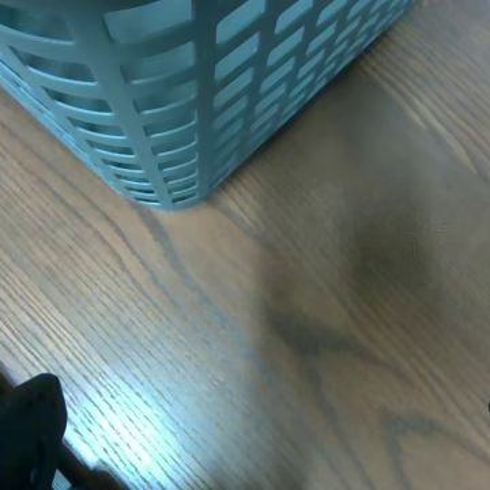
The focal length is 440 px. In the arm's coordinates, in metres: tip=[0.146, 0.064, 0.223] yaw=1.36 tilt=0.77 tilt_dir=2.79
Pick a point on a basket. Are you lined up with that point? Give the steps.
Basket: at (161, 82)
Where the gripper would land if lowered vertically: (230, 390)
Gap right in the picture ≈ -0.036 m
Gap up in the picture ≈ 0.107 m
Picture right, in the arm's axes = (cos(yaw), sin(yaw)) = (cos(1.36), sin(1.36)) = (0.209, 0.978)
Picture up, in the arm's axes = (-sin(yaw), cos(yaw)) = (-0.978, 0.209)
Move = gap right × picture right + gap up × picture up = -0.036 × (0.209, 0.978) + 0.107 × (-0.978, 0.209) = (-0.112, -0.013) m
New position = tip + move = (0.146, 0.064) + (-0.112, -0.013) = (0.034, 0.051) m
Length of the move = √((-0.112)² + (-0.013)²) = 0.113 m
Lined up (within 0.02 m)? 0.113 ≥ 0.02, so no
